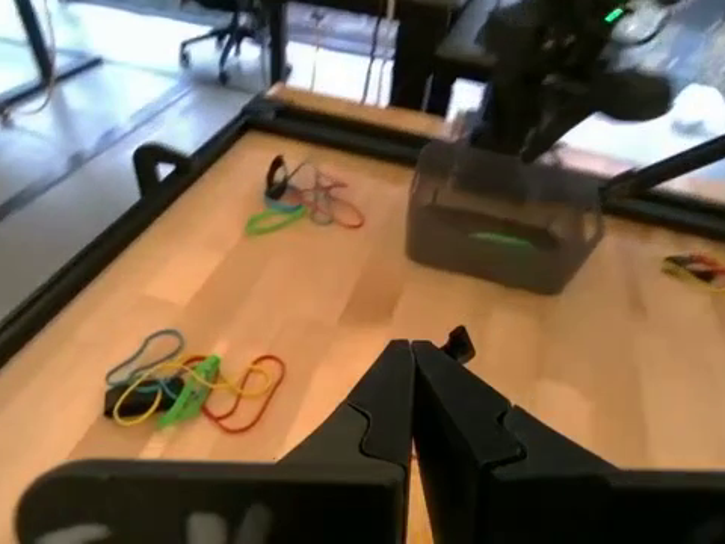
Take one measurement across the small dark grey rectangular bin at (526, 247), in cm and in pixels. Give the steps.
Physical size: about 18.6 cm
Opposite edges: (409, 197), (597, 241)
Apparent size = sqrt((597 - 409)^2 + (241 - 197)^2) = 193 px
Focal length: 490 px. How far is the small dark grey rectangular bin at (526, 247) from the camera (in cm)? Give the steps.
Distance from the camera = focal length * physical size / apparent size = 490 * 18.6 / 193 = 47.2 cm
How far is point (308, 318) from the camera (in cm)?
46.4
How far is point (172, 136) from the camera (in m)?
2.446
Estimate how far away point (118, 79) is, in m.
2.876
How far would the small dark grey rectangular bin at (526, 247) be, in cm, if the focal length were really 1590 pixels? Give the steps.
Distance from the camera = focal length * physical size / apparent size = 1590 * 18.6 / 193 = 153.2 cm
